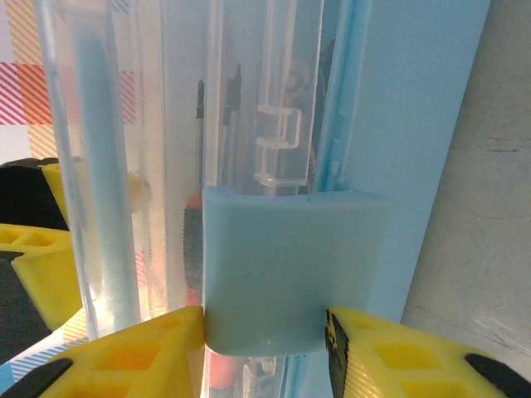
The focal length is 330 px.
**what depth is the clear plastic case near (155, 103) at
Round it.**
4 inches

